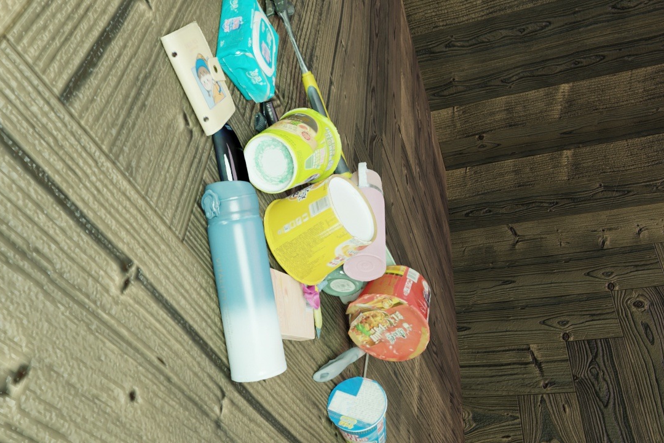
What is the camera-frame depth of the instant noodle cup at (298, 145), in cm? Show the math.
Edge pixels: (245, 163), (339, 135)
Physical size parallel to the image plane ≈ 13.6 cm
Size in pixels = √((339 - 245)² + (163 - 135)²) = 98 px
Focal length ≈ 560 px
Distance = focal length · physical size / size in pixels = 560 · 13.6 / 98 = 77.7 cm
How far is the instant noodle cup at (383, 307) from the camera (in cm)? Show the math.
Edge pixels: (388, 266), (388, 361)
Physical size parallel to the image plane ≈ 15.8 cm
Size in pixels = 361 - 266 = 95 px
Distance = focal length · physical size / size in pixels = 560 · 15.8 / 95 = 93.1 cm
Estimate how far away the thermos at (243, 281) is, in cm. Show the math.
Edge pixels: (226, 181), (260, 380)
Physical size parallel to the image plane ≈ 22.6 cm
Size in pixels = √((260 - 226)² + (380 - 181)²) = 202 px
Distance = focal length · physical size / size in pixels = 560 · 22.6 / 202 = 62.7 cm
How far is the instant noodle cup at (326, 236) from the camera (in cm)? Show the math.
Edge pixels: (275, 259), (362, 192)
Physical size parallel to the image plane ≈ 15.5 cm
Size in pixels = √((362 - 275)² + (259 - 192)²) = 110 px
Distance = focal length · physical size / size in pixels = 560 · 15.5 / 110 = 78.9 cm
